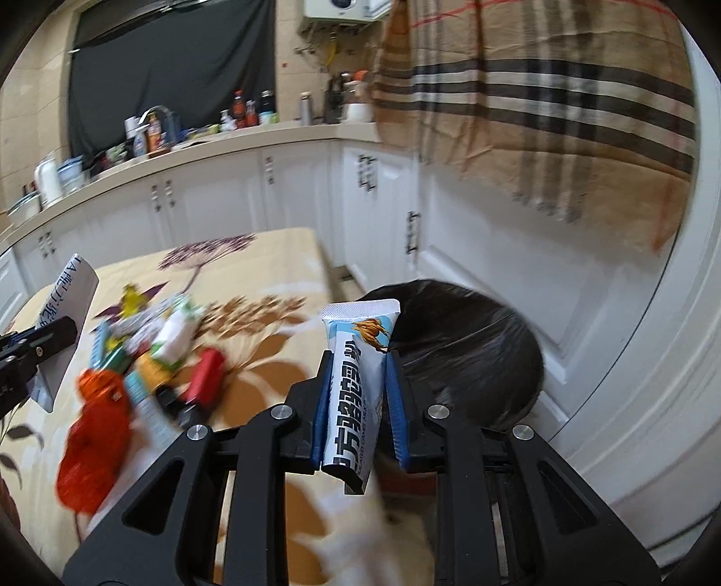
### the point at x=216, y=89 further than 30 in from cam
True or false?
True.

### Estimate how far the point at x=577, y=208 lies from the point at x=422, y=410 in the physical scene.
12.7 in.

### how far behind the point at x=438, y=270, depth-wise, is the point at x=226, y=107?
22.7 in.

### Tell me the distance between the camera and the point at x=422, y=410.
3.1 in.

